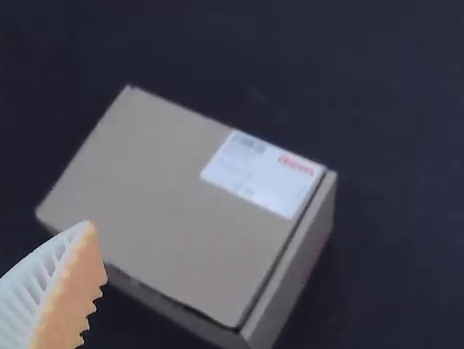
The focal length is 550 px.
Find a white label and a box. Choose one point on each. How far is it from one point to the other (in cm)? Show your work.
White label: at (264, 174), depth ≈ 35.3 cm
Box: at (212, 217), depth ≈ 33.6 cm
Gap in the image plane ≈ 4.1 cm
Depth gap = 35.3 − 33.6 = 1.7 cm
Straight-line distance = √(gap in the image plane² + depth gap²) = √(4.1² + 1.7²) = 4.4 cm
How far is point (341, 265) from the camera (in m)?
0.421
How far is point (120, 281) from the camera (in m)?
0.364
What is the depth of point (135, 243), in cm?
32.8
